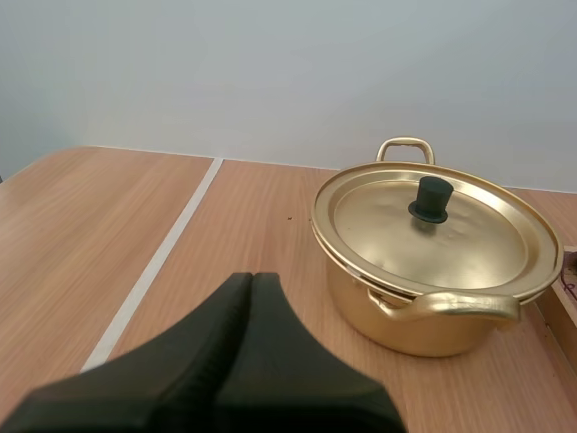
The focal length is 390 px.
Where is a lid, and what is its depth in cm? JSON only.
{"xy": [387, 227], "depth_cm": 26.6}
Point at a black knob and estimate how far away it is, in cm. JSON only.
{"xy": [434, 190], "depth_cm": 26.1}
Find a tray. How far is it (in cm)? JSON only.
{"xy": [570, 305], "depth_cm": 28.0}
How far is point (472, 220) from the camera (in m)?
0.279
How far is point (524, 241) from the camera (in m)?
0.268
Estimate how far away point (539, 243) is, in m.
0.257
